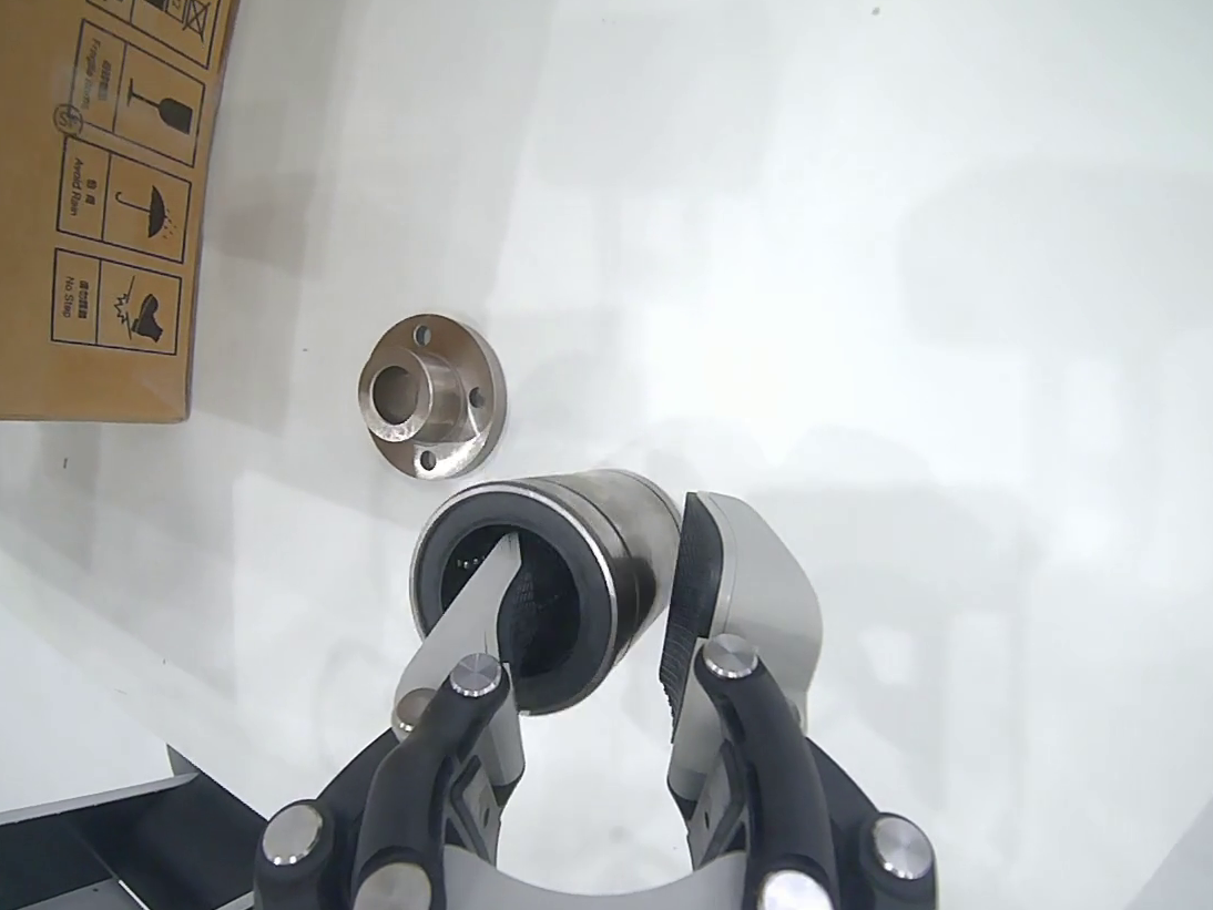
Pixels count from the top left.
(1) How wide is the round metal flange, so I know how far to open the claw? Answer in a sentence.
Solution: The width across the round metal flange works out to 4.7 centimeters.
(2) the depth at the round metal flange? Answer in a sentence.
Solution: The round metal flange has a depth from the camera of 16.9 centimeters.
